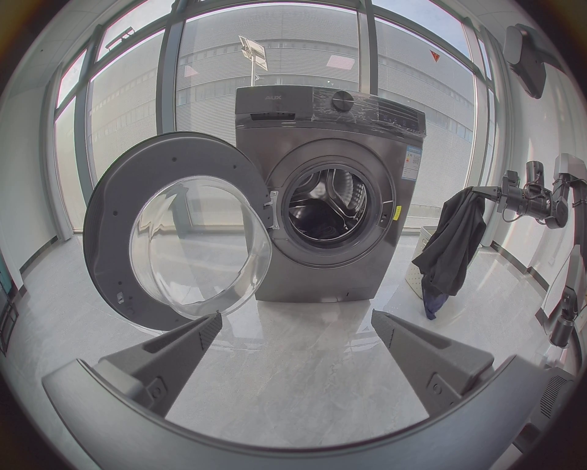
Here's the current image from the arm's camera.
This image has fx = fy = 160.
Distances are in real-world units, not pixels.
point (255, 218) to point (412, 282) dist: 962 mm
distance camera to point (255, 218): 342 mm
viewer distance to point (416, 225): 1451 mm
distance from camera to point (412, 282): 784 mm
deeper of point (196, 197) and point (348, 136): point (348, 136)
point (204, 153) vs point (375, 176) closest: point (204, 153)
